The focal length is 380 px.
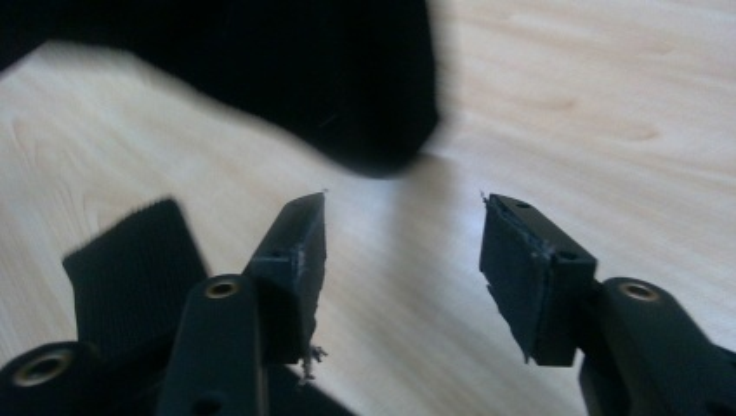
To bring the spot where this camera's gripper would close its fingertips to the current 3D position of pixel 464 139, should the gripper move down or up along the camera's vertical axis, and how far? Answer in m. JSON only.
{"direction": "up", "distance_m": 0.046}

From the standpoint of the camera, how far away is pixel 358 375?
0.533 feet

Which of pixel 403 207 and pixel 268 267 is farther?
pixel 403 207

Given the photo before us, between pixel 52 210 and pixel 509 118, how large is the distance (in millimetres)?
309

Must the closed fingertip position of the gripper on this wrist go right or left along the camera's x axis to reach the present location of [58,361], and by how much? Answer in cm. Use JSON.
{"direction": "left", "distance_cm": 5.5}

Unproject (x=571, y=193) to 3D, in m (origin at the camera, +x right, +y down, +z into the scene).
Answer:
(0.101, -0.007, 0.185)

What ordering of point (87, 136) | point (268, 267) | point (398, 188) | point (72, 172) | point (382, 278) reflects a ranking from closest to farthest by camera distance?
point (268, 267) < point (382, 278) < point (398, 188) < point (72, 172) < point (87, 136)

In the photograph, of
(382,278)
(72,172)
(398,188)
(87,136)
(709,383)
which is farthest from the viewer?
(87,136)

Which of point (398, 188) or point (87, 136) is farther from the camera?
point (87, 136)

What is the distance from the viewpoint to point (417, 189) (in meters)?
0.21

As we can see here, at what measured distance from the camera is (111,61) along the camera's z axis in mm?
354

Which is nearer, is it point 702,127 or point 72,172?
point 702,127

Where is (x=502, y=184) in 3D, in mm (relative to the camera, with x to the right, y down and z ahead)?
(70, -12, 196)

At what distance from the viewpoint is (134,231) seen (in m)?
0.23

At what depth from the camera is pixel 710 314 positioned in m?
0.15

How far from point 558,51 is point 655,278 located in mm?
152

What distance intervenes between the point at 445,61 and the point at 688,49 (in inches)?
5.43

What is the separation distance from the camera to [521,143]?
20.7cm

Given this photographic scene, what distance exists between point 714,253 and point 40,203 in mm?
395

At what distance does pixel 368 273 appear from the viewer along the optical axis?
0.19 meters

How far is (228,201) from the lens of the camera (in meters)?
0.23

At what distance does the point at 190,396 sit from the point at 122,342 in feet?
0.58

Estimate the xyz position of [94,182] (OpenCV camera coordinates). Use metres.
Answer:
(-0.194, -0.018, 0.267)

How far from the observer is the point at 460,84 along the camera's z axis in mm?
240

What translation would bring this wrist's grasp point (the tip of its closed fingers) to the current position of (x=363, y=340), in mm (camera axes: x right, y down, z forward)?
(-11, 53, 57)

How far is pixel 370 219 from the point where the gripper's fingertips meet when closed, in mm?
90

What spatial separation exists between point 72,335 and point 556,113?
0.29m
